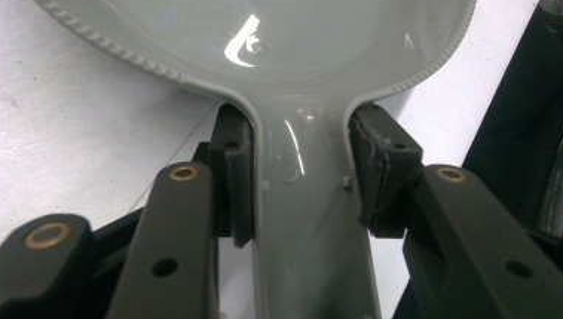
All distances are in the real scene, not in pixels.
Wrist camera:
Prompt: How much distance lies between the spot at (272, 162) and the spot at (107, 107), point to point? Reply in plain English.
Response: Looks like 6.3 cm.

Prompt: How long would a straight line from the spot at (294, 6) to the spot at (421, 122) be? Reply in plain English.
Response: Somewhere around 7.8 cm.

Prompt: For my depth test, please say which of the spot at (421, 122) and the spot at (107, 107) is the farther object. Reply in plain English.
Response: The spot at (421, 122) is the more distant one.

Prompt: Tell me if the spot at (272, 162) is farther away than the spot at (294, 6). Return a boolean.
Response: False

